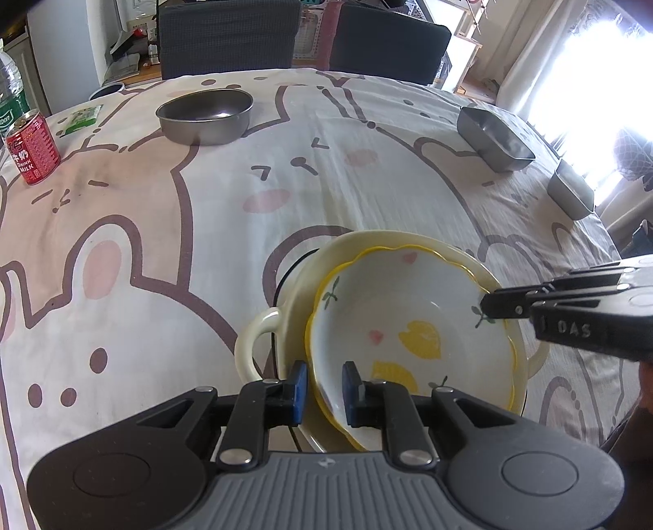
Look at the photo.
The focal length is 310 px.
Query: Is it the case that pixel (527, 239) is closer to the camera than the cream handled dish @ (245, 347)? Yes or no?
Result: no
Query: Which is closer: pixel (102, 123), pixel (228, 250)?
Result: pixel (228, 250)
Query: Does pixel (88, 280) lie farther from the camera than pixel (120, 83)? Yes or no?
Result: no
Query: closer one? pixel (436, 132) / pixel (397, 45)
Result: pixel (436, 132)
